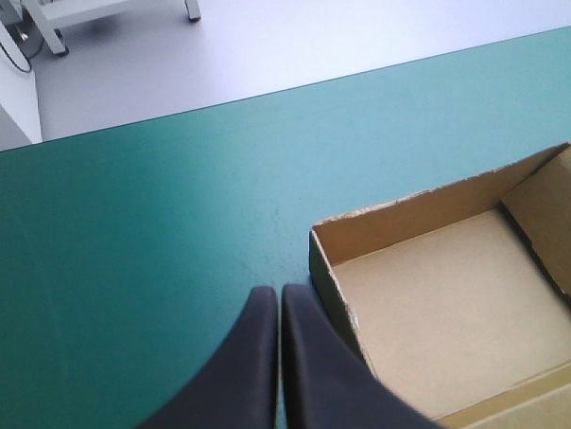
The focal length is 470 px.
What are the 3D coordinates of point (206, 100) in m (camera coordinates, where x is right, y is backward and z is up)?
(-0.280, -1.642, 0.404)

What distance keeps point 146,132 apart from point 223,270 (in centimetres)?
23.2

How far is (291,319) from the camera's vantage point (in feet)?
0.32

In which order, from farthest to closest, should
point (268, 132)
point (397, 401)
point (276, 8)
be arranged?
point (276, 8) > point (268, 132) > point (397, 401)

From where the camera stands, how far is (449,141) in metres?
0.60

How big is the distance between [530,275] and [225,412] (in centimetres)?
52.2

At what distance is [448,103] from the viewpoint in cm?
62.8

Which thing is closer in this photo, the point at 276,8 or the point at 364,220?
the point at 364,220

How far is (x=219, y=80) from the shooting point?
1686 millimetres

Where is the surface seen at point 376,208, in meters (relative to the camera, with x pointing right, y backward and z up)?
(0.083, -0.430, 0.005)

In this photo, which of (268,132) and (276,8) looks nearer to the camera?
(268,132)

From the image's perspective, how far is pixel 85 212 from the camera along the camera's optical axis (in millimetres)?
569

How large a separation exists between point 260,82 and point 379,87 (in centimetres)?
109.4

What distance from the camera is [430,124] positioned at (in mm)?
613

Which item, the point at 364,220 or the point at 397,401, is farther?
the point at 364,220

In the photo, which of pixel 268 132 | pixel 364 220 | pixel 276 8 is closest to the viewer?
pixel 364 220

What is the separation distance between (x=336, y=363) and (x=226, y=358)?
0.063 feet

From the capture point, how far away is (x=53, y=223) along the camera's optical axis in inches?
22.14

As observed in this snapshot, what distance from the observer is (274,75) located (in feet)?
5.55

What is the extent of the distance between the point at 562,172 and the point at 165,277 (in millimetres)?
419

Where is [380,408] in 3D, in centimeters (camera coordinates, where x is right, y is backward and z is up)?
(1.3, -6.8, -2.7)

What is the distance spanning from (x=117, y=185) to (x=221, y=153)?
0.14 m

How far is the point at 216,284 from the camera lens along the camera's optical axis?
1.705ft
